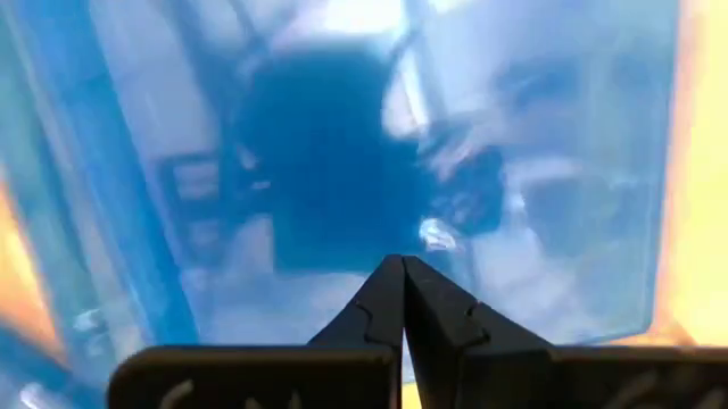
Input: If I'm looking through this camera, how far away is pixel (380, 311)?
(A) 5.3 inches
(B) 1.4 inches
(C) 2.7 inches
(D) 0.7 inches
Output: C
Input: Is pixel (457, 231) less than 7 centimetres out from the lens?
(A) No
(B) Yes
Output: A
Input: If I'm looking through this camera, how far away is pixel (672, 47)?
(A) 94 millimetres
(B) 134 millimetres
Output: B
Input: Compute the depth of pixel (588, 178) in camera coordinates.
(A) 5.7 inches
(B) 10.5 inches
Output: A
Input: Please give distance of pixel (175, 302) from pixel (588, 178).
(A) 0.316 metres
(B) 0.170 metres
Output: B
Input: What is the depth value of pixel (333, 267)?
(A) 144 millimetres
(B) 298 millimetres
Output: A
